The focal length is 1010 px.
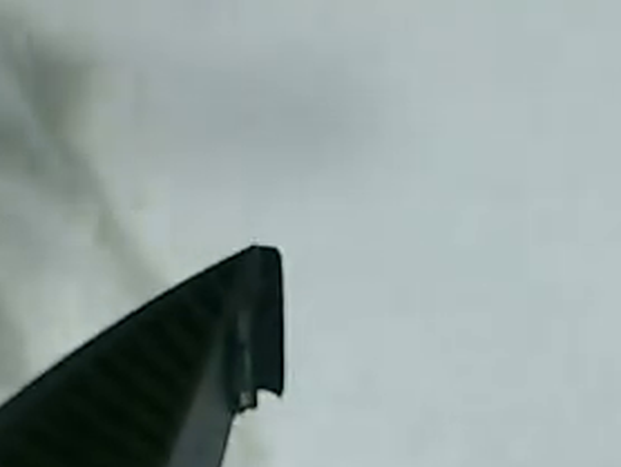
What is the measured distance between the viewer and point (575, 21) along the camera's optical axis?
0.547 ft

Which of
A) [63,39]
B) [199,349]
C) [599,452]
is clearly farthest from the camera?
[599,452]

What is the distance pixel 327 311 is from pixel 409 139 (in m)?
0.035

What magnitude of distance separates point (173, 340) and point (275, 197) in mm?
65

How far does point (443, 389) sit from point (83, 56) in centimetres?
8.9

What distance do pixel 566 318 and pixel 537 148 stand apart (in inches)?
1.33

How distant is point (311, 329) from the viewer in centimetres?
18.6

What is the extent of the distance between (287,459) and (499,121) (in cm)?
7.5

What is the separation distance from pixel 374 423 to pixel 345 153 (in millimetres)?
54

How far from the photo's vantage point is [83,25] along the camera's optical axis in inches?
6.34

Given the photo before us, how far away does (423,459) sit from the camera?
19.8 centimetres

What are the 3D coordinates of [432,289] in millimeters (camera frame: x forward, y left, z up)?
(184, -22, -10)

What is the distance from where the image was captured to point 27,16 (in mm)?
160

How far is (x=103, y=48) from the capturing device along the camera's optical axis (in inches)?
6.40

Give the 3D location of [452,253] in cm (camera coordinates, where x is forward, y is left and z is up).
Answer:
(18.2, -2.5, -0.3)

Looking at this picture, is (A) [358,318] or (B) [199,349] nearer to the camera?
(B) [199,349]

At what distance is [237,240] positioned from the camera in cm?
17.8

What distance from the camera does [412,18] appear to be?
16.4 centimetres

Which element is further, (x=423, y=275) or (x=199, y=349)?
(x=423, y=275)

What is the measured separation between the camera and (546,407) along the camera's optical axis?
19.6 centimetres

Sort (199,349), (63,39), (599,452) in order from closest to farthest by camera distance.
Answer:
(199,349), (63,39), (599,452)

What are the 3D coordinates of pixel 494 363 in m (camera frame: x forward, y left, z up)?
(0.191, -0.034, -0.024)
